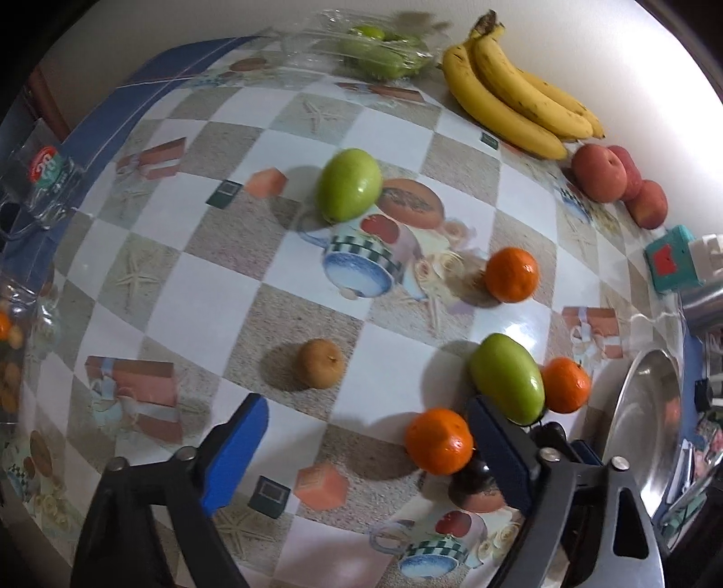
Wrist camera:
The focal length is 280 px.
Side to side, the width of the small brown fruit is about 0.026 m.
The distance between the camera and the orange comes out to 0.121 m.
